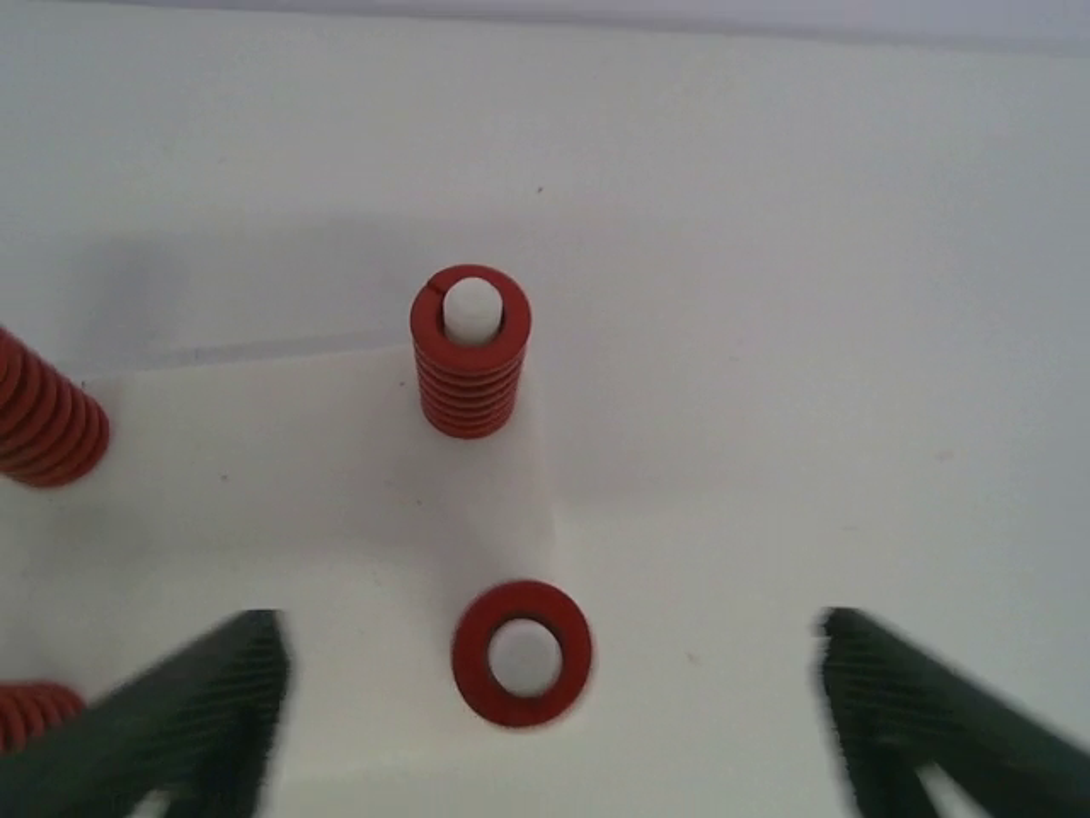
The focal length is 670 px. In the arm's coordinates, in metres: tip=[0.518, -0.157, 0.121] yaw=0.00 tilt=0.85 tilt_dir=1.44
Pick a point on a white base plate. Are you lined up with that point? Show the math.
White base plate: at (290, 484)
Spot straight below the gripper: (520, 668)
Gap right in the image ≈ -0.062 m
Gap up in the image ≈ 0.054 m
Image right, in the arm's axes = (cos(yaw), sin(yaw)) = (cos(0.00), sin(0.00)) = (1.000, 0.000)
Image up, in the arm's axes = (-sin(yaw), cos(yaw)) = (0.000, 1.000)
Move = gap right · image right + gap up · image up = -0.062 · (1.000, 0.000) + 0.054 · (0.000, 1.000) = (-0.062, 0.054) m
New position = tip + move = (0.518, -0.157) + (-0.062, 0.054) = (0.456, -0.103) m
Length of the move = √((-0.062)² + 0.054²) = 0.082 m
Lined up (within 0.02 m)? 0.082 ≥ 0.02, so no
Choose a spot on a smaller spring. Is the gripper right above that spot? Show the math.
Smaller spring: at (36, 708)
Spot straight below the gripper: (520, 668)
Gap right in the image ≈ -0.111 m
Gap up in the image ≈ -0.006 m
Image right, in the arm's axes = (cos(yaw), sin(yaw)) = (cos(0.00), sin(0.00)) = (1.000, 0.000)
Image up, in the arm's axes = (-sin(yaw), cos(yaw)) = (0.000, 1.000)
Move = gap right · image right + gap up · image up = -0.111 · (1.000, 0.000) + (-0.006) · (0.000, 1.000) = (-0.111, -0.006) m
New position = tip + move = (0.518, -0.157) + (-0.111, -0.006) = (0.407, -0.163) m
Length of the move = √((-0.111)² + (-0.006)²) = 0.111 m
Lined up (within 0.02 m)? 0.111 ≥ 0.02, so no
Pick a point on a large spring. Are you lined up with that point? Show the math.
Large spring: at (470, 314)
Spot straight below the gripper: (520, 668)
Gap right in the image ≈ -0.012 m
Gap up in the image ≈ 0.080 m
Image right, in the arm's axes = (cos(yaw), sin(yaw)) = (cos(0.00), sin(0.00)) = (1.000, 0.000)
Image up, in the arm's axes = (-sin(yaw), cos(yaw)) = (0.000, 1.000)
Move = gap right · image right + gap up · image up = -0.012 · (1.000, 0.000) + 0.080 · (0.000, 1.000) = (-0.012, 0.080) m
New position = tip + move = (0.518, -0.157) + (-0.012, 0.080) = (0.506, -0.077) m
Length of the move = √((-0.012)² + 0.080²) = 0.081 m
Lined up (within 0.02 m)? 0.081 ≥ 0.02, so no
